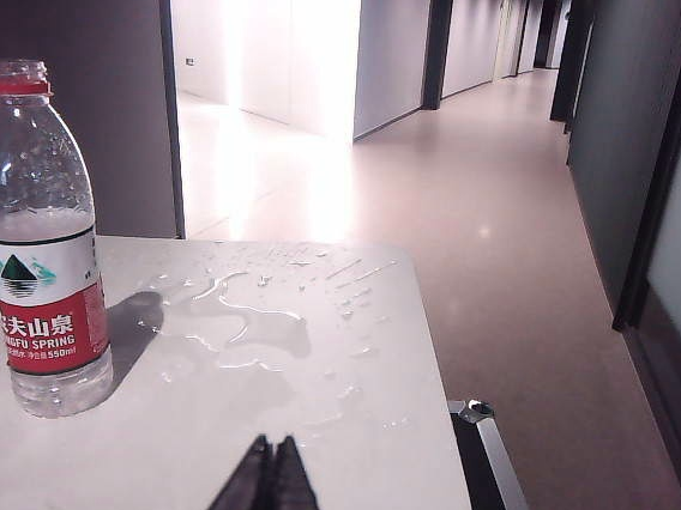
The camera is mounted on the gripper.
point (162, 231) camera range: 248 centimeters
farther item, point (247, 404) vs point (36, 71): Point (247, 404)
nearer of point (586, 307) and point (337, 474): Point (337, 474)
point (542, 437) distance from lens: 154 centimeters
point (624, 212) range from camera: 224 centimeters
